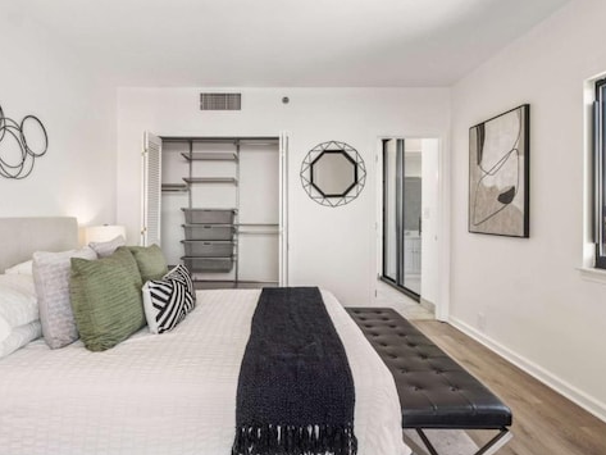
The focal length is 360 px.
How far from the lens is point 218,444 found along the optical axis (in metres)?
1.26

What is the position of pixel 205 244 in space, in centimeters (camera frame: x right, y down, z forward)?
(-119, 20, 436)

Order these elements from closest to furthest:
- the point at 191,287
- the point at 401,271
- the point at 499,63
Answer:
the point at 191,287 < the point at 499,63 < the point at 401,271

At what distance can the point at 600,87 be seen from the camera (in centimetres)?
234

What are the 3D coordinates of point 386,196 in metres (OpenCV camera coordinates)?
(1.41, -0.52, 6.32)

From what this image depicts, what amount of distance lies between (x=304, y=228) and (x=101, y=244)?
2303 millimetres

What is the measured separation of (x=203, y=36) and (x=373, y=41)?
135cm

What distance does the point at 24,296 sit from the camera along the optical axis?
156 centimetres

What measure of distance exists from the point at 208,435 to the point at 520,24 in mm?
3302

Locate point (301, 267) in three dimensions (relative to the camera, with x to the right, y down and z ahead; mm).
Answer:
(-22, 448, 4108)

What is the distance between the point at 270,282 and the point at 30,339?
3.12 metres

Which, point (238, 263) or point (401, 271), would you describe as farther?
point (401, 271)

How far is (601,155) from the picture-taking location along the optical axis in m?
2.33

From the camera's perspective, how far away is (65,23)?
8.51 ft

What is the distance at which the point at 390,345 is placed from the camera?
2.03m

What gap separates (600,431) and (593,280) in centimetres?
85

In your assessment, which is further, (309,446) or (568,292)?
(568,292)

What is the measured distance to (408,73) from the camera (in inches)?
144

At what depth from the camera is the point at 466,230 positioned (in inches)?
149

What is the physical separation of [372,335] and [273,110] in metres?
2.76

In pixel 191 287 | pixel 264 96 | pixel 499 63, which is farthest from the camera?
pixel 264 96

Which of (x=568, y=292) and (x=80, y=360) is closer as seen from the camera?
(x=80, y=360)

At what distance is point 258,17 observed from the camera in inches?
100
